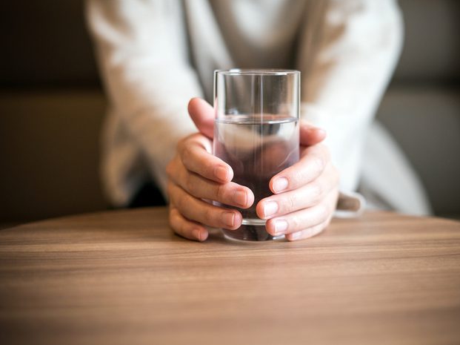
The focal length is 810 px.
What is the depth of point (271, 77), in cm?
61.0
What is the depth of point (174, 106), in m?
0.816
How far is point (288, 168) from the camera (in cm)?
61.9
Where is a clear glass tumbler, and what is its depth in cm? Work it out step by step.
Pixel: (256, 133)
Edge pixels: (252, 240), (259, 70)
Apparent span = sqrt((259 - 252)^2 + (240 - 70)^2) = 170 px
Real span: about 12.8 cm
Depth = focal length * real span / apparent span = 810 * 12.8 / 170 = 61.0 cm
